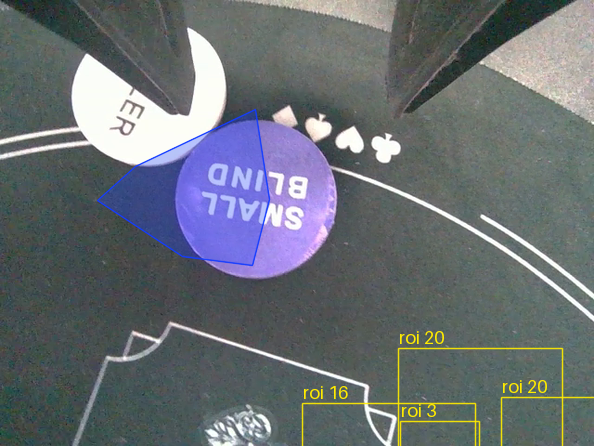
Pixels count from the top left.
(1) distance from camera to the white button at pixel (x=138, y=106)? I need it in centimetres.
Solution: about 11.2 cm
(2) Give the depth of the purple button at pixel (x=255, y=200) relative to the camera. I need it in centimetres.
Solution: about 10.3 cm
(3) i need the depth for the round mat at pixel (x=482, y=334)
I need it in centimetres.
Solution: about 10.3 cm
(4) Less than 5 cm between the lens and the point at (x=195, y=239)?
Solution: no
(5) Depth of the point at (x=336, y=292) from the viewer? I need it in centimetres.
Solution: about 10.5 cm
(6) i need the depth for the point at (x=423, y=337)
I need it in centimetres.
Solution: about 10.3 cm
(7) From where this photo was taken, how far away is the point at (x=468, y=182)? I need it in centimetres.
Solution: about 11.1 cm
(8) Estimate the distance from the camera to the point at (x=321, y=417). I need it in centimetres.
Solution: about 9.9 cm
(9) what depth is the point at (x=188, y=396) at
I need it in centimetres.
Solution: about 10.0 cm
